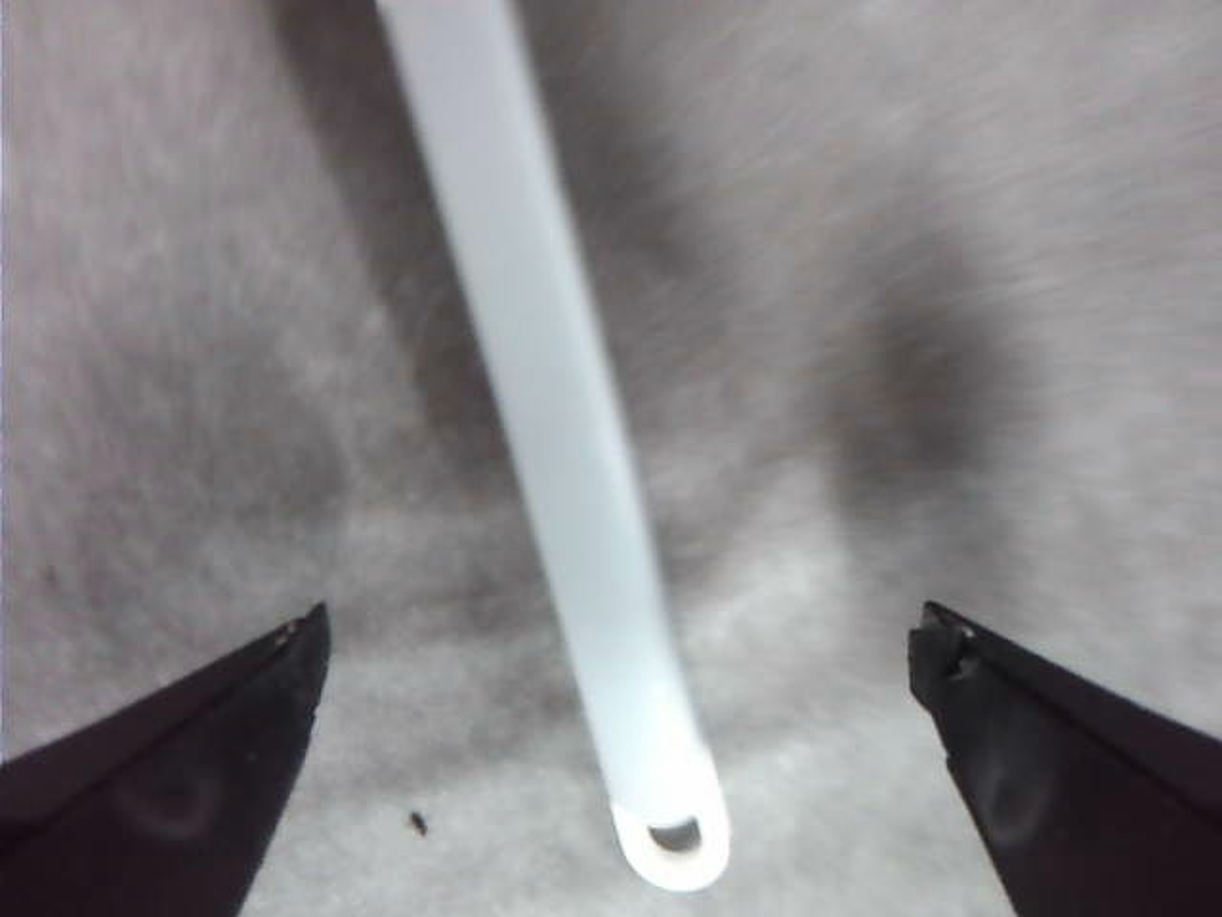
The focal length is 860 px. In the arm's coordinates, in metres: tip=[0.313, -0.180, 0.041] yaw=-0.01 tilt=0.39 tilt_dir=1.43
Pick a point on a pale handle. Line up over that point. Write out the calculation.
Pale handle: pixel (552, 459)
Where the gripper would land: (620, 618)
Offset right in the picture ≈ -0.011 m
Offset up in the picture ≈ 0.027 m
Picture right, in the arm's axes = (cos(yaw), sin(yaw)) = (cos(-0.01), sin(-0.01)) = (1.000, -0.010)
Picture up, in the arm's axes = (-sin(yaw), cos(yaw)) = (0.010, 1.000)
Move = offset right × picture right + offset up × picture up = -0.011 × (1.000, -0.010) + 0.027 × (0.010, 1.000) = (-0.011, 0.027) m
New position = tip + move = (0.313, -0.180) + (-0.011, 0.027) = (0.302, -0.153) m
Length of the move = √((-0.011)² + 0.027²) = 0.029 m
Lined up before moving (within 0.02 m)? 0.029 ≥ 0.02, so no
